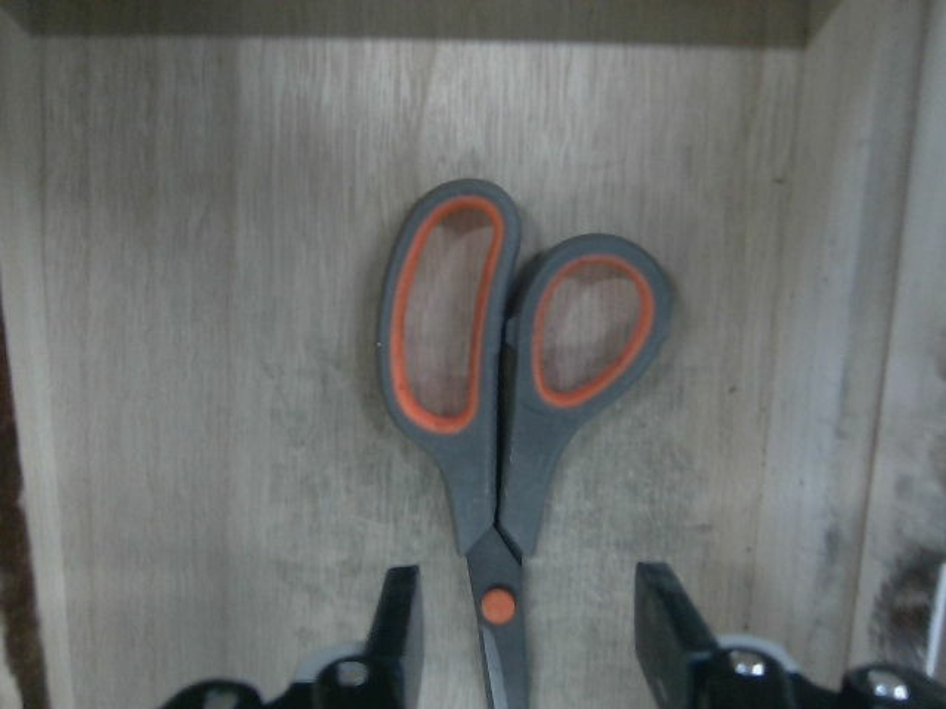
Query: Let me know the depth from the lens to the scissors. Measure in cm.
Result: 19.4 centimetres
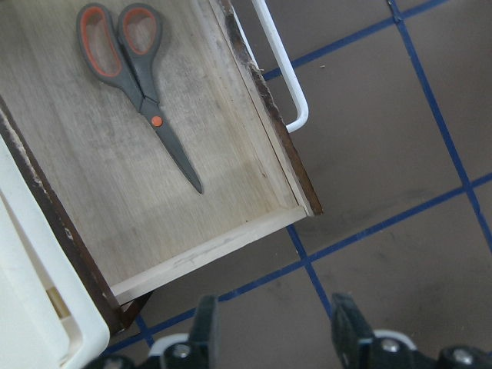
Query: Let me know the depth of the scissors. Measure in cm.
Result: 33.0 centimetres
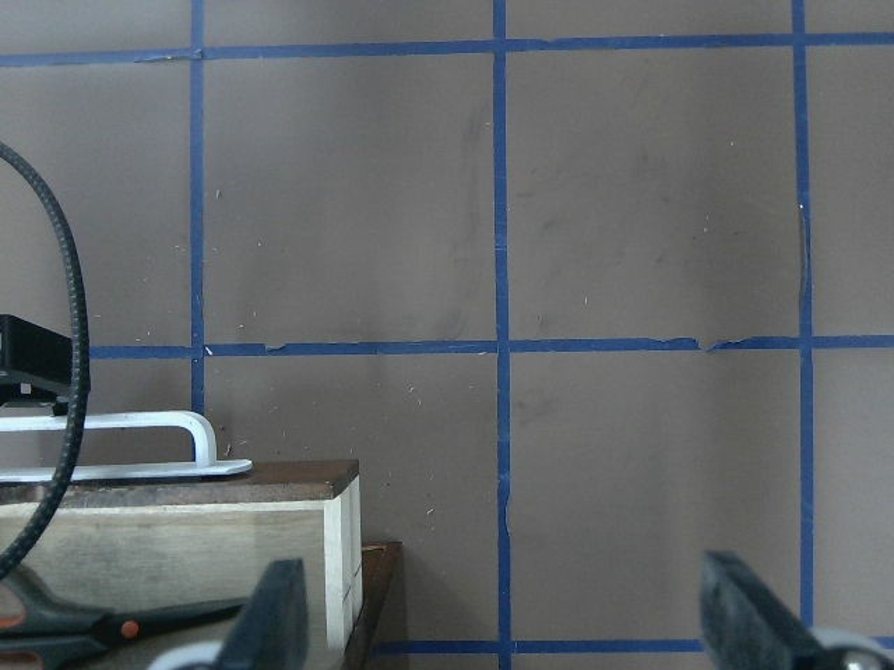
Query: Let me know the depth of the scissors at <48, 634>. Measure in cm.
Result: 33.1 centimetres
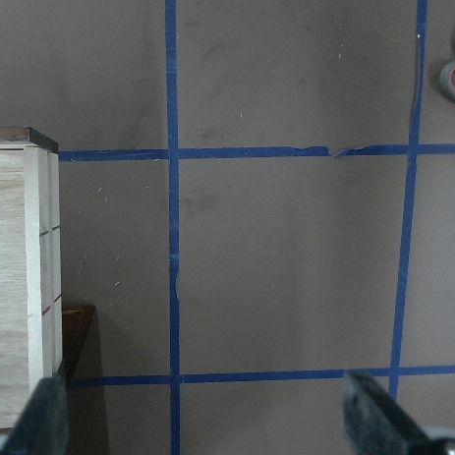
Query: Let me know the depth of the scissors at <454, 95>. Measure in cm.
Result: 44.2 centimetres
